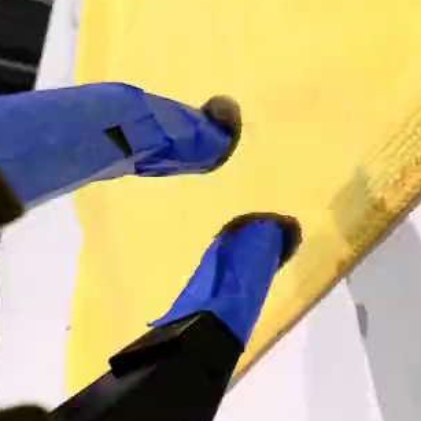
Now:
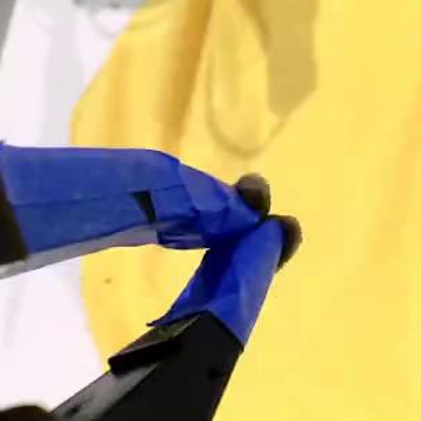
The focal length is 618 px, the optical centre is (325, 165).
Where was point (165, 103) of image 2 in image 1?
out of view
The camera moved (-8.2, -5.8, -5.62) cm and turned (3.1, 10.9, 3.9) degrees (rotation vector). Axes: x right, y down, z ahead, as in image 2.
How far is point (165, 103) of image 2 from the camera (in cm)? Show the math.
In image 1: out of view, so can't triangulate
Depth by eye ≈ 39.3 cm
